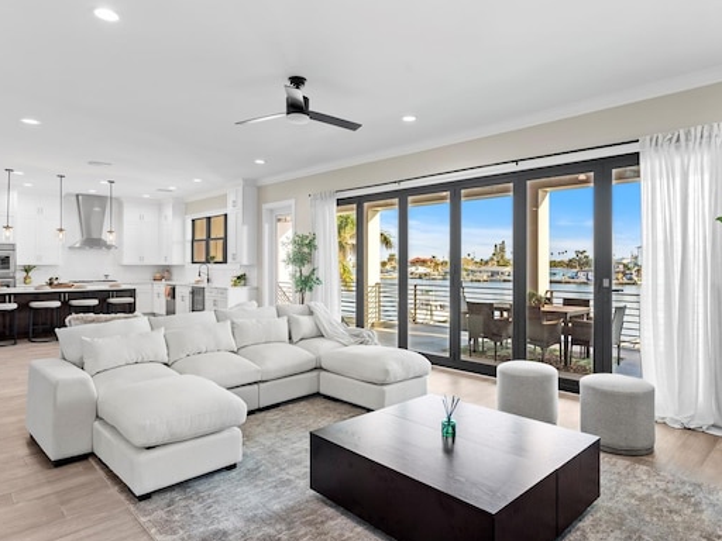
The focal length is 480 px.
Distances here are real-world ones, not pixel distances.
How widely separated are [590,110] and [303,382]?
12.1ft

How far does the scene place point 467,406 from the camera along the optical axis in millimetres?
3096

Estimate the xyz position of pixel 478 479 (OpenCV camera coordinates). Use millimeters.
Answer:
(519, 920, 2103)

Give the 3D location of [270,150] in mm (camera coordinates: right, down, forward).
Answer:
(-1214, -1617, 6426)

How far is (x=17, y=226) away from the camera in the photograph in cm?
973

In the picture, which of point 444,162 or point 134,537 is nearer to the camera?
point 134,537

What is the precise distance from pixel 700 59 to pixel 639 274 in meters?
1.78

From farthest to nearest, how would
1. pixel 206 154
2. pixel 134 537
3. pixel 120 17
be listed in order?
pixel 206 154 → pixel 120 17 → pixel 134 537

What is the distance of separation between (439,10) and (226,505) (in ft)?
10.0

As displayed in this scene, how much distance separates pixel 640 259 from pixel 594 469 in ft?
8.01

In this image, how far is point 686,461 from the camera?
3107 millimetres

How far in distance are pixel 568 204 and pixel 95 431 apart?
4453mm

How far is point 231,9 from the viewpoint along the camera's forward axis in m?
2.82

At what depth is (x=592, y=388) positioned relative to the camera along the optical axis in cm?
332

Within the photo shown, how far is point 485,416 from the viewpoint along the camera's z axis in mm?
2910

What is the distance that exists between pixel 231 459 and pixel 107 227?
373 inches

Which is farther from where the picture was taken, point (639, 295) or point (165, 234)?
point (165, 234)

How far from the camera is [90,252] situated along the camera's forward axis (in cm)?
1089

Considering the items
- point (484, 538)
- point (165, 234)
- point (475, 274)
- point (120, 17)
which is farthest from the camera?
point (165, 234)

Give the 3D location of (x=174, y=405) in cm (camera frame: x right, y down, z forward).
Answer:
(-109, 78, 284)

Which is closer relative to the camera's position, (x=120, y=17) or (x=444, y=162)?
(x=120, y=17)

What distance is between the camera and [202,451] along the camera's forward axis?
2.87 meters

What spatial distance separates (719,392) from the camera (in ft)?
11.8
